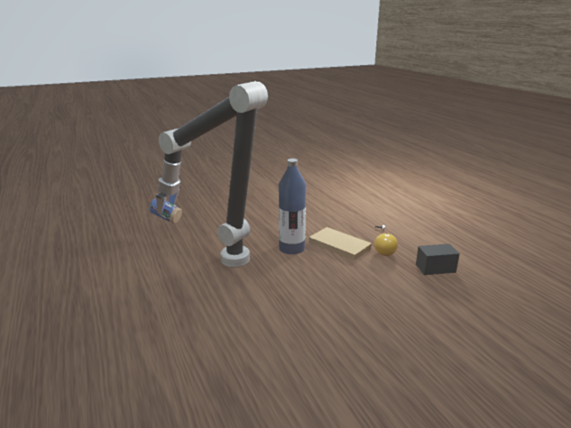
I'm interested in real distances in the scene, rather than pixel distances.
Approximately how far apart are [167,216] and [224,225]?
292mm

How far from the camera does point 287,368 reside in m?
1.014

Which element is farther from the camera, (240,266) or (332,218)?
(332,218)

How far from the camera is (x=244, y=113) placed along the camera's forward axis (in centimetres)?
118.1

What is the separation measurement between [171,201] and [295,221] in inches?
18.58

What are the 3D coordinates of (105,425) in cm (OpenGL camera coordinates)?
(-35.1, -41.4, -87.2)

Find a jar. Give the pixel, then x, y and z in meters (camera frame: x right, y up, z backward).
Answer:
(167, 212), at (-0.409, 0.006, -1.549)

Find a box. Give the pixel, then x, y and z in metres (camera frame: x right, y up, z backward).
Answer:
(340,243), at (0.183, -0.100, -1.501)

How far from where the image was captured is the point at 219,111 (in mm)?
1234

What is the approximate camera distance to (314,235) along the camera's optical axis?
1.555 metres

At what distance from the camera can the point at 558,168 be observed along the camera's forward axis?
7.483ft

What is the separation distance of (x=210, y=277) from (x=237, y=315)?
0.686 ft

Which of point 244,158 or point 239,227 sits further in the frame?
point 239,227

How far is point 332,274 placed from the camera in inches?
54.03

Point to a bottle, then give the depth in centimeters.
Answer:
(291, 210), 141.7 centimeters

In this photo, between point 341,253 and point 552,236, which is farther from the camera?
point 552,236

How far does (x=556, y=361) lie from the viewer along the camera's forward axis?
103.3 centimetres

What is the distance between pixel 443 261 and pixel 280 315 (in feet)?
1.748

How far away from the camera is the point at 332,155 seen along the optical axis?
248.3 centimetres

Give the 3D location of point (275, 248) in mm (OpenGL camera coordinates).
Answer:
(-34, -116, -1522)
